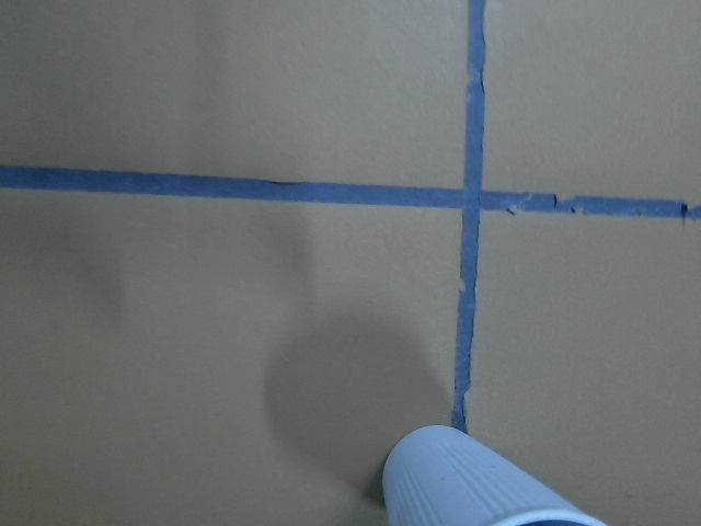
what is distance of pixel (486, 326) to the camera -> Around 10.6 in.
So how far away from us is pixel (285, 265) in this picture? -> The camera is 9.8 in from pixel (285, 265).
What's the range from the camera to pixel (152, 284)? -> It's about 9.5 in away.
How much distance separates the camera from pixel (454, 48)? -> It's roughly 10.1 in from the lens.
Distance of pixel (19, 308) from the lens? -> About 9.1 in from the camera.
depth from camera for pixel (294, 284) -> 9.9 in.
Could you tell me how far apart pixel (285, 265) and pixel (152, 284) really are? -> Approximately 2.5 in.
